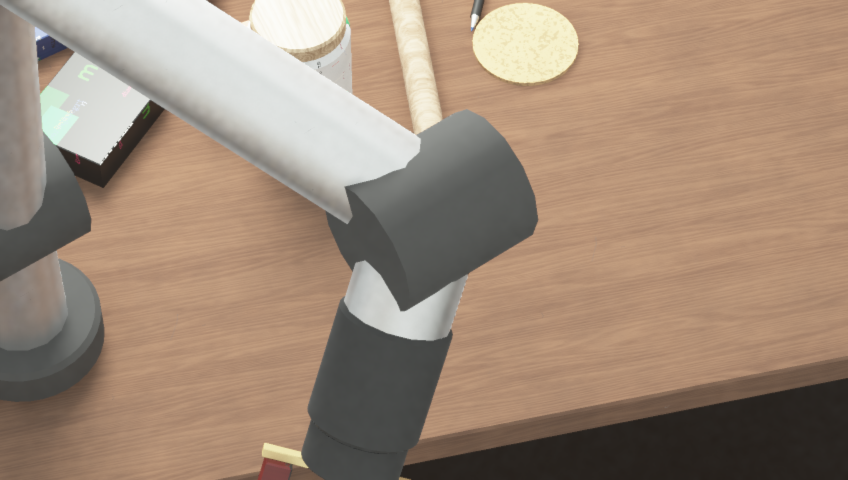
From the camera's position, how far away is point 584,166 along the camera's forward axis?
6.443ft

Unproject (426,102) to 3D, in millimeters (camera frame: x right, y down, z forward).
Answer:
(2, -109, 1969)

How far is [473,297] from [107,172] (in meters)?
0.305

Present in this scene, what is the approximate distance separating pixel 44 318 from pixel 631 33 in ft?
1.833

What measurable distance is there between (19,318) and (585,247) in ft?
1.437

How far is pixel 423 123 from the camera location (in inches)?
77.07

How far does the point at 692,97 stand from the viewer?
6.584ft

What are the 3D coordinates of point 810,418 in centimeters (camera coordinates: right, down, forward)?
(43.4, 20.0, 279.2)

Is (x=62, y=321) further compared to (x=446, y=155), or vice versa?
(x=62, y=321)

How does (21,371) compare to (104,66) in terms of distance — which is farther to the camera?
(21,371)

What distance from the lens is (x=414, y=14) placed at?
2026 mm

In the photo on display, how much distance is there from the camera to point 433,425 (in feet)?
5.967

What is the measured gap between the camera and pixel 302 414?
182.4cm

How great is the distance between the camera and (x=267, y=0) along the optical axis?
1.875 m

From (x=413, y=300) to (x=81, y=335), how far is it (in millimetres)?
440

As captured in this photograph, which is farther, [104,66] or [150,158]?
[150,158]

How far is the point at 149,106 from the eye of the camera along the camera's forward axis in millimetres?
1966
